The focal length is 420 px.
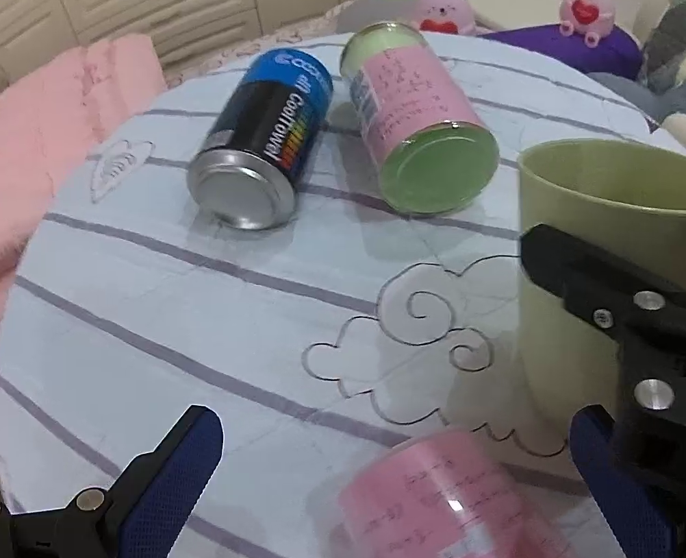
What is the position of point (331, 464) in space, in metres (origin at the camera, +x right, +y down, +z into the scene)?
(-0.006, 0.077, 0.164)

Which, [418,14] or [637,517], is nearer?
[637,517]

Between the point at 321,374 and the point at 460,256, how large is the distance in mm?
93

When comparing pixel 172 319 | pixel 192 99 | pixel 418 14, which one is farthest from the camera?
pixel 418 14

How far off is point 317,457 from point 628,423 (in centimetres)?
13.5

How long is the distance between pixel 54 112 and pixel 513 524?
1.10 m

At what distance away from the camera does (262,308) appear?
212 millimetres

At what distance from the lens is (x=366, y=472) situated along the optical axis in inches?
4.62

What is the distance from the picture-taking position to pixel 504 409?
0.17 m

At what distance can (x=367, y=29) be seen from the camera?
0.845ft

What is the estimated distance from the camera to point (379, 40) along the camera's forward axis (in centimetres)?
24.3

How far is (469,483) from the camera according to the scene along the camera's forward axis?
107 millimetres

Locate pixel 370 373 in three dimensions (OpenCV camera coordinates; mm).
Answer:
(12, 42, 185)

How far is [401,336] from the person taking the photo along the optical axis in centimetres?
19.3

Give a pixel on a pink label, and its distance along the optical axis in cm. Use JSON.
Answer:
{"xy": [463, 543], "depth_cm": 9.4}

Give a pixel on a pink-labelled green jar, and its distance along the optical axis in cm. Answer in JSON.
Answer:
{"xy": [422, 118], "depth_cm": 18.9}

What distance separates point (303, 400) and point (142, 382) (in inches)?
3.42

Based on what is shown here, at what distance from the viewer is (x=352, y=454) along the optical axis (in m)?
0.17

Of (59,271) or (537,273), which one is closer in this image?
(537,273)
